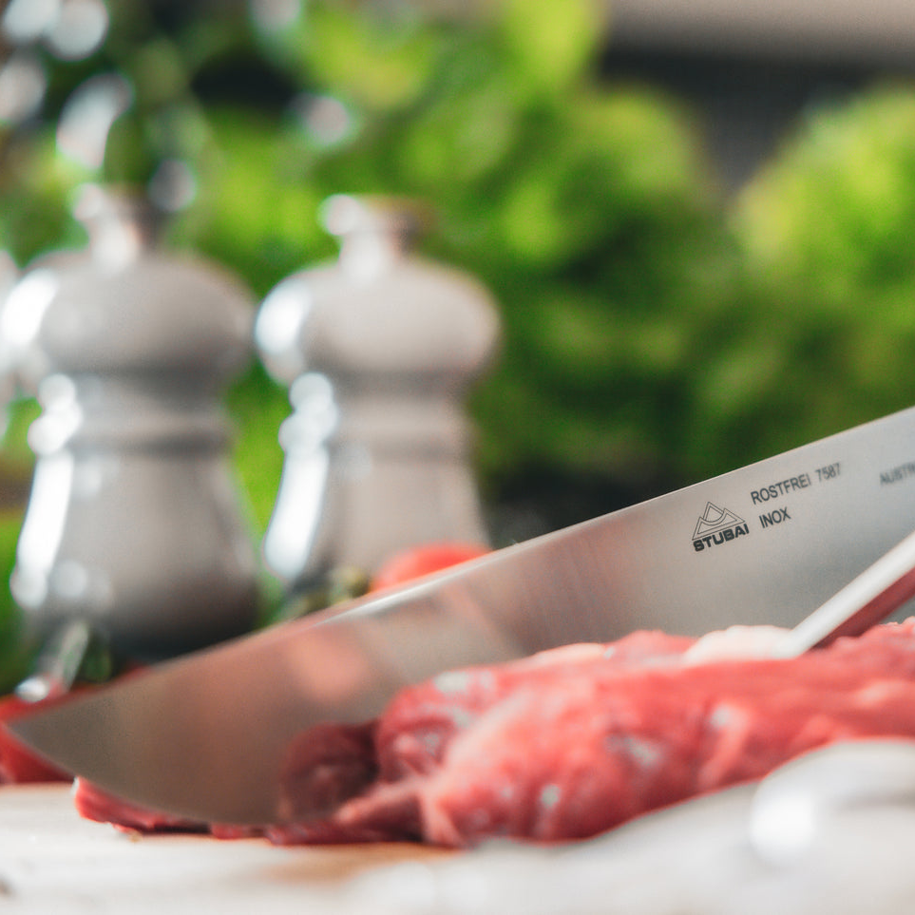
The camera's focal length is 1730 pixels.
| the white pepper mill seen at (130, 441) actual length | 0.12 m |
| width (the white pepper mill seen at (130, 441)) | 0.05 m |
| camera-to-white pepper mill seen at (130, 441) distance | 0.44 m |
